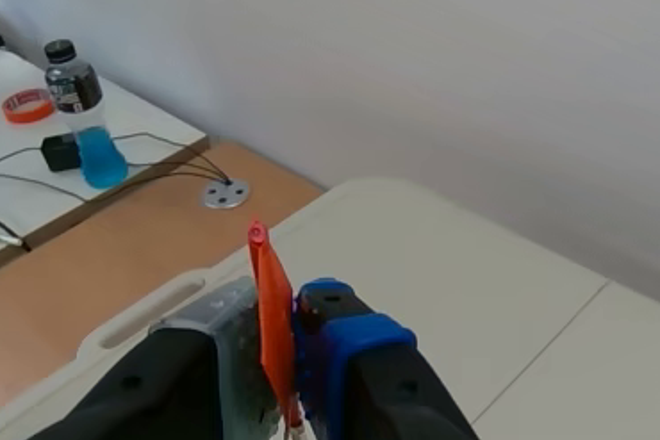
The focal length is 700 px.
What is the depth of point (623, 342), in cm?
53.9
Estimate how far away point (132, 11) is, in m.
1.16
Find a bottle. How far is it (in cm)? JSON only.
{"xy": [72, 79], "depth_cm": 96.1}
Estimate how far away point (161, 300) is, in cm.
61.0
